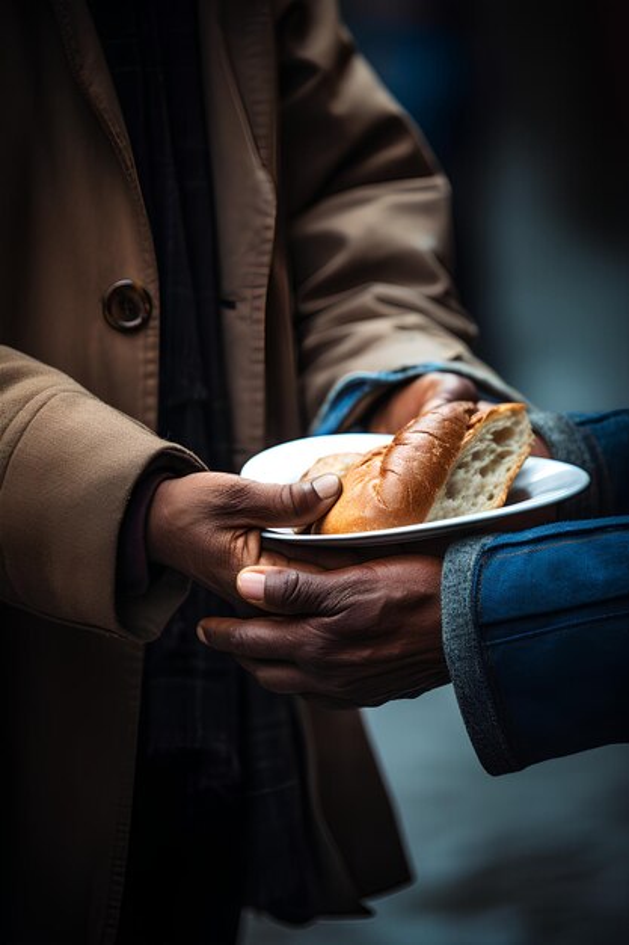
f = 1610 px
**Question:** Where along the depth axis is the denim cuff at (472, 657), counting from the camera? Measure in mm. A rough figure will do. Answer in a sentence.
**Answer:** The distance between the lens and the denim cuff at (472, 657) is 1047 millimetres.

**Question:** What's the z-distance of the baguette at (433, 468) from the camera? Measure in mm. A rough figure will do. Answer in a sentence.
**Answer:** The camera is separated from the baguette at (433, 468) by 1109 millimetres.

**Question:** Depth of point (189, 187) from the viewer? Measure in mm. A rough figure will do. Answer in a sentence.
**Answer:** From the lens, point (189, 187) is about 1249 millimetres away.

**Question:** which is nearer, point (284, 791) or point (504, 651)
Answer in a sentence.
**Answer:** Looking at point (284, 791) and point (504, 651), what sits nearer the lens is point (504, 651).

**Question:** how far is it the baguette at (433, 468) to the white ceramic plate at (311, 449)
Measure in mm. A rough figure will do. Answer in a sentence.
**Answer:** distance from the baguette at (433, 468) to the white ceramic plate at (311, 449) is roughly 121 millimetres

**Question:** Report the depth value at the white ceramic plate. Measure in mm. A rough figure will do. Answer in a sentence.
**Answer:** The camera is separated from the white ceramic plate by 1195 millimetres.

**Question:** Check whether the distance from the camera to point (32, 239) exceeds 2000 millimetres. Yes or no?
**Answer:** no

**Question:** how far between the denim cuff at (472, 657) and point (32, 239)
Measure in mm. A rough figure will do. Answer in a sentence.
**Answer:** The distance from the denim cuff at (472, 657) to point (32, 239) is 449 millimetres.

